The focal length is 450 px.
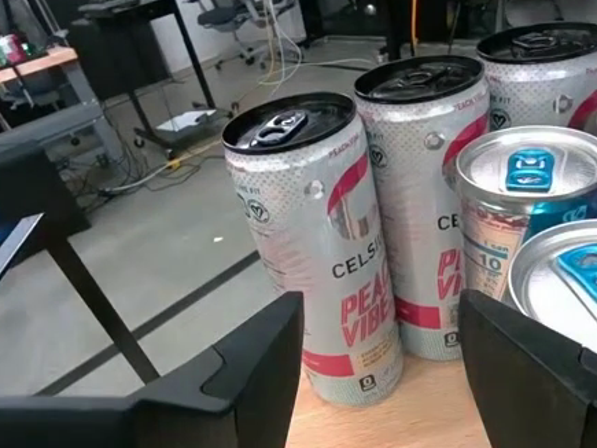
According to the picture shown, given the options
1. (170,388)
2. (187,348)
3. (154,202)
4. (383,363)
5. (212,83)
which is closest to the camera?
(170,388)

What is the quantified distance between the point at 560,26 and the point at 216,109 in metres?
3.146

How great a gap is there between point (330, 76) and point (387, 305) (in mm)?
3479

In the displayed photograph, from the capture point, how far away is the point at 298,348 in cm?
9.3

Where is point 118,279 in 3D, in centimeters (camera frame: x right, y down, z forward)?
(-76.3, 23.8, 196.2)

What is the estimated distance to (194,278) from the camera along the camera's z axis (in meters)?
1.830

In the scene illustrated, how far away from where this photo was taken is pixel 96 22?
103.45 inches

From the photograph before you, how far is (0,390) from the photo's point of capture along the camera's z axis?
1584 mm

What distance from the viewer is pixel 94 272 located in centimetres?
205.6

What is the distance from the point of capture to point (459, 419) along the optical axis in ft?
0.717

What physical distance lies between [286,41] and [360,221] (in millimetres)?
4085

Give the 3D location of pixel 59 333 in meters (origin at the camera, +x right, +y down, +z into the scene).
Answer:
(-0.907, 0.417, 1.764)

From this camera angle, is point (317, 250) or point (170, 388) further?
point (317, 250)

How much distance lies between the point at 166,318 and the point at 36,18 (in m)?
1.954

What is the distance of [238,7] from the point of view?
12.310 ft

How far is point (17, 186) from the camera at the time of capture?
219.4cm

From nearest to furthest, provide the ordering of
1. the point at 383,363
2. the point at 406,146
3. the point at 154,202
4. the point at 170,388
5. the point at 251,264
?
1. the point at 170,388
2. the point at 406,146
3. the point at 383,363
4. the point at 251,264
5. the point at 154,202

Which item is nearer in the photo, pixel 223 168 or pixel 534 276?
pixel 534 276

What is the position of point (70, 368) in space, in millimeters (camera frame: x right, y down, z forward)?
(-778, 497, 1579)

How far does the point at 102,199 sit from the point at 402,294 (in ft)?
8.904

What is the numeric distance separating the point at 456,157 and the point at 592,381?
128 millimetres

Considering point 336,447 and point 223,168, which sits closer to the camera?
point 336,447

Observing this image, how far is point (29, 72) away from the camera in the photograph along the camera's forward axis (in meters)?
2.247
